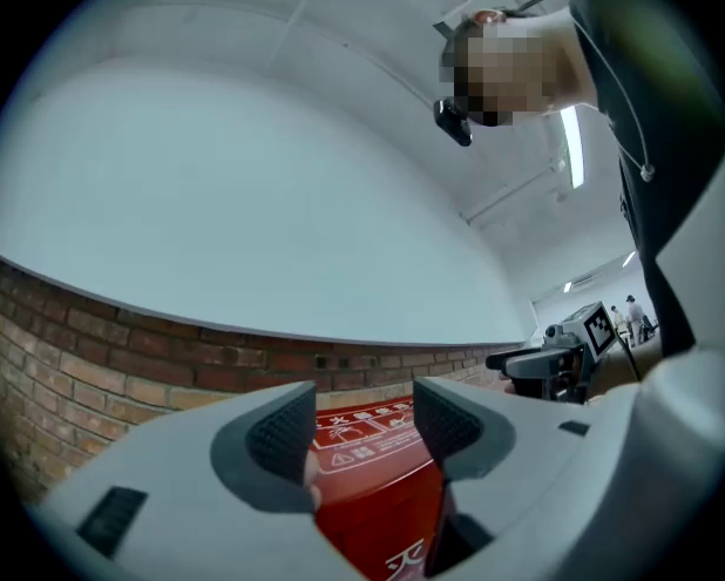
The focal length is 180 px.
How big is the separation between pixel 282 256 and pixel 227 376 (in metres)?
0.325

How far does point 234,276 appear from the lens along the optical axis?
1.070ft

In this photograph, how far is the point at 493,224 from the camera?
2.314m

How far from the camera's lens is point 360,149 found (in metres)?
0.914

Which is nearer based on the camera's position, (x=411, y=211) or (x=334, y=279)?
(x=334, y=279)

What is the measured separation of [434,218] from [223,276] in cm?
126.8

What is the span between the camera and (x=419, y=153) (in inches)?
57.27

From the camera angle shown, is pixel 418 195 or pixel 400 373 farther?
pixel 418 195

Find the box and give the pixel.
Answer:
(379,508)

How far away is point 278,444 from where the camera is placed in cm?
5.8

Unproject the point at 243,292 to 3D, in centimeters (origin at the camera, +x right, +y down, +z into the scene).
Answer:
(-24.5, 0.4, 32.7)

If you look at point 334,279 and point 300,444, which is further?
point 334,279

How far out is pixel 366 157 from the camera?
909 mm

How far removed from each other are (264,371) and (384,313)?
1.220ft

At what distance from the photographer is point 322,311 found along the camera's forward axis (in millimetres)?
419

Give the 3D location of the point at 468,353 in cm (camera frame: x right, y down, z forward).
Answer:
(71.5, 42.9, 104.7)

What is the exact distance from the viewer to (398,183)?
40.08 inches

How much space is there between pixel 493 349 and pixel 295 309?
1767mm
